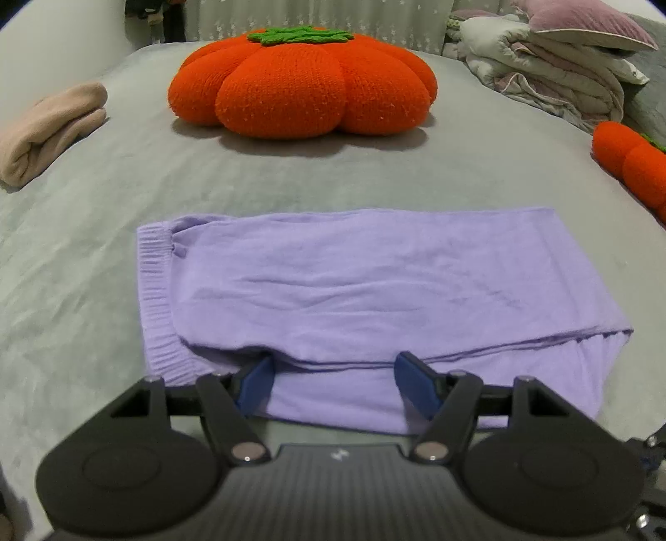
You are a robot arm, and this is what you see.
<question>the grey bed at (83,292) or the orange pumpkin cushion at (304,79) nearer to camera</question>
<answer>The grey bed sits closer.</answer>
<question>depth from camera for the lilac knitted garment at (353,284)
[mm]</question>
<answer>Approximately 184 millimetres.</answer>
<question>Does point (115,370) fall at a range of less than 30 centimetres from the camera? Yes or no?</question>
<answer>yes</answer>
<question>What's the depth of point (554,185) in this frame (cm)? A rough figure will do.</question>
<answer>That's 34 centimetres.</answer>
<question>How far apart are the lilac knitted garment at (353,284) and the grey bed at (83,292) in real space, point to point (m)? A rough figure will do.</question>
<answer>Roughly 0.19 metres in a straight line.</answer>
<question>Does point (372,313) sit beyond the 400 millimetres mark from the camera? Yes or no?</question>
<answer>no</answer>
